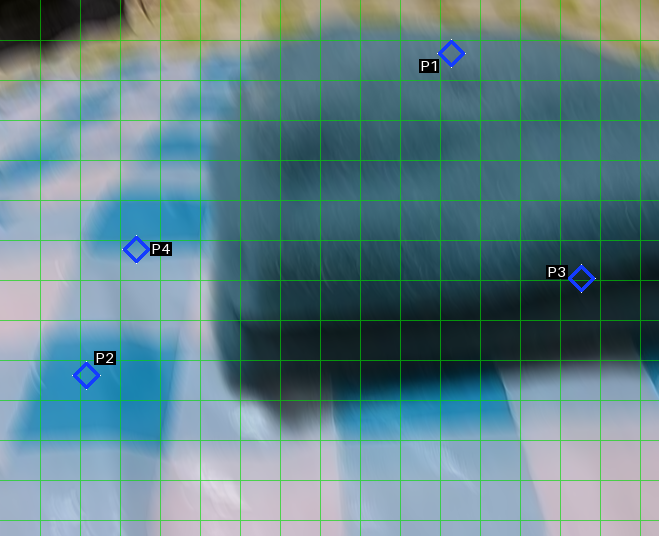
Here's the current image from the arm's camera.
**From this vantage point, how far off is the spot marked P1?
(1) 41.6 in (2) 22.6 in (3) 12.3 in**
(3) 12.3 in

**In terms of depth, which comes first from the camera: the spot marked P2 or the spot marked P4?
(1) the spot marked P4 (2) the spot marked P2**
(2) the spot marked P2

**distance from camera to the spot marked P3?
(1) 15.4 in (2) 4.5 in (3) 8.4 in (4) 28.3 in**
(3) 8.4 in

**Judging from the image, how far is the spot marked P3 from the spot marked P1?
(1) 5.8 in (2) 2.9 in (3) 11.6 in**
(1) 5.8 in

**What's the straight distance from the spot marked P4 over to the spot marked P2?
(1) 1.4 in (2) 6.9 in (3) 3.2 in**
(3) 3.2 in

